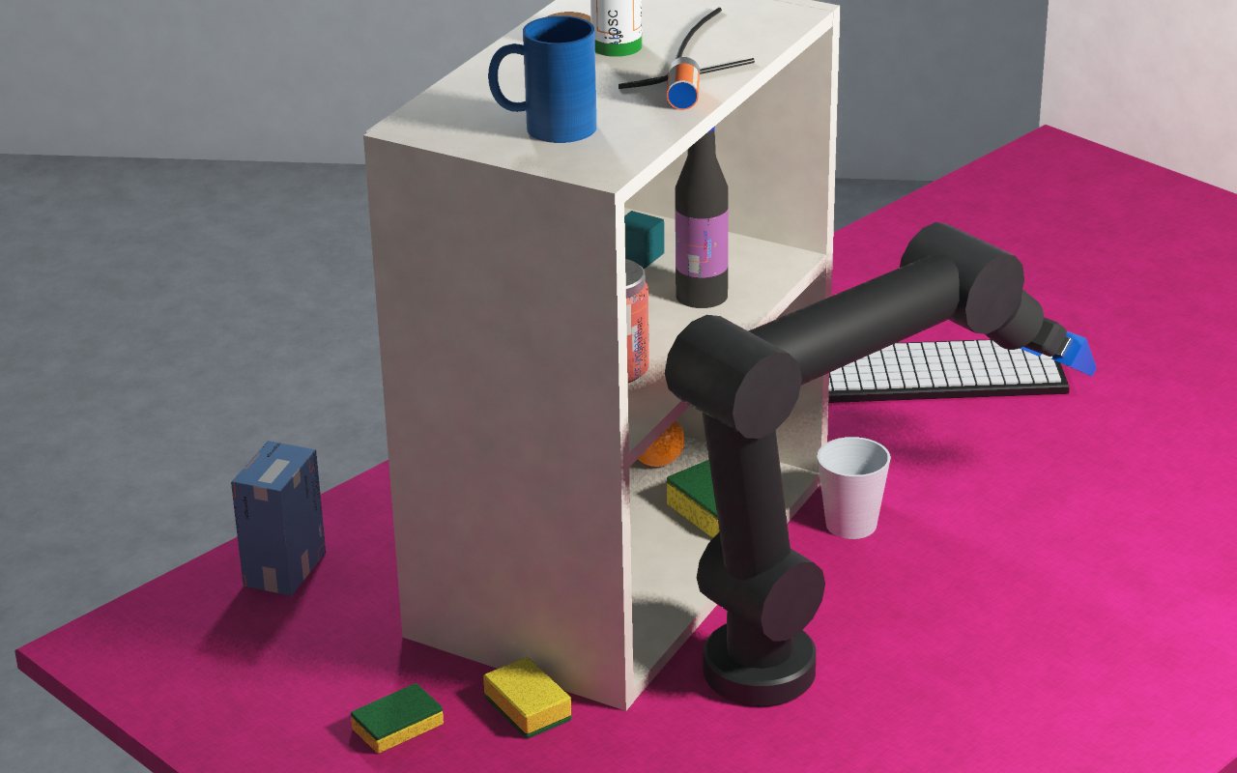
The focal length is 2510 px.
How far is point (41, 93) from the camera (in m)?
5.869
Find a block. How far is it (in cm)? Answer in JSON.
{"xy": [644, 238], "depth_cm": 293.0}
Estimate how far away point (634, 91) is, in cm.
263.8
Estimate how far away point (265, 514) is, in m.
2.908
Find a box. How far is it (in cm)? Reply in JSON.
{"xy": [278, 517], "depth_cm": 290.3}
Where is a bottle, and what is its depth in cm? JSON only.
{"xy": [702, 228], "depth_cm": 281.4}
